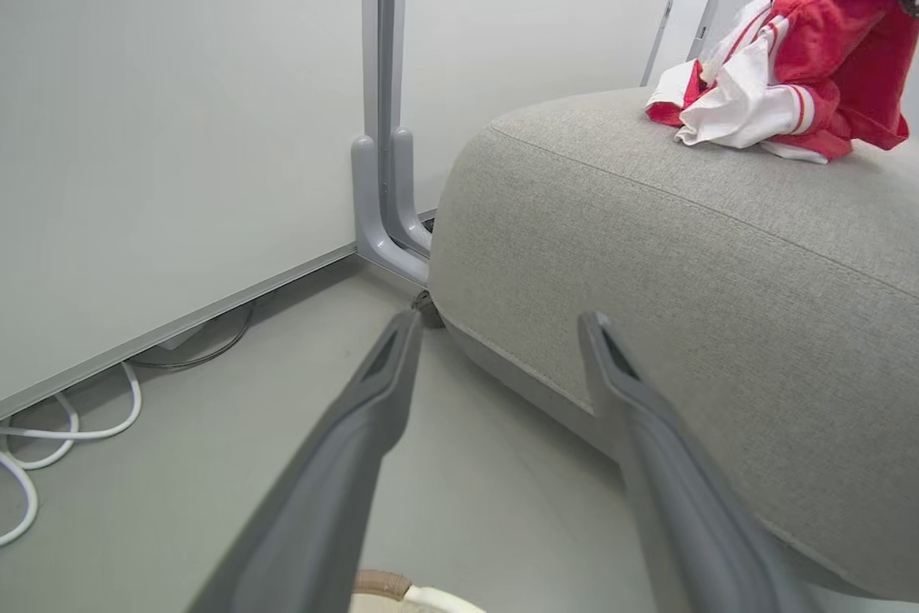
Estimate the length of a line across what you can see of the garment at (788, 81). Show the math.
Real size ~ 20.3 cm
Edge pixels: (659, 81), (904, 81)
Size in pixels = 904 - 659 = 245 px
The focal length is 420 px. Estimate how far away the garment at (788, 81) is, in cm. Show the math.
Depth = focal length * real size / size in pixels = 420 * 20.3 / 245 = 34.8 cm
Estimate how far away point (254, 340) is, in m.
0.567
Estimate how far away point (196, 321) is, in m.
0.488
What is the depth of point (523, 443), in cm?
50.6
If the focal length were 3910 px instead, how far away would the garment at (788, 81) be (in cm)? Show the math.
Depth = focal length * real size / size in pixels = 3910 * 20.3 / 245 = 324.0 cm
